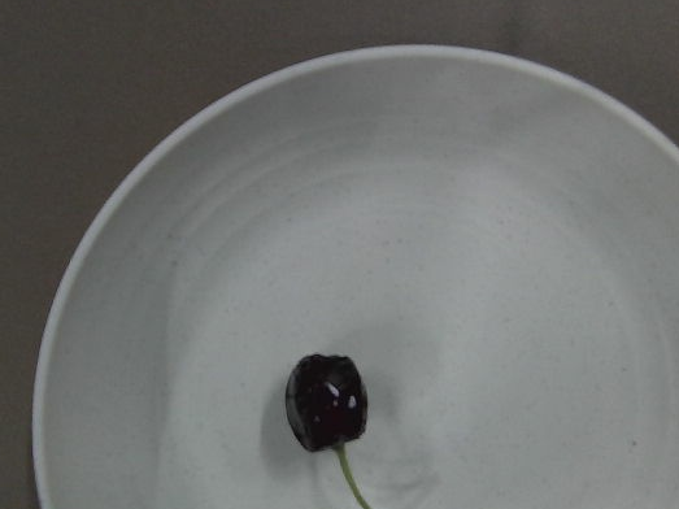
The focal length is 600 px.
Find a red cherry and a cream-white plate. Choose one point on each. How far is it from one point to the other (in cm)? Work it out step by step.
Red cherry: pixel (327, 401), depth ~ 15.9 cm
Cream-white plate: pixel (135, 227), depth ~ 15.9 cm
Difference in the image plane ~ 6.9 cm
Depth difference = 15.9 - 15.9 = 0.0 cm
Distance = sqrt(difference in the image plane**2 + depth difference**2) = sqrt(6.9**2 + 0.0**2) = 6.9 cm
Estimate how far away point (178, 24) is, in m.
0.177
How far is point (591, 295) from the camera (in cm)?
17.7
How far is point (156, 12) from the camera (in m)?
0.177
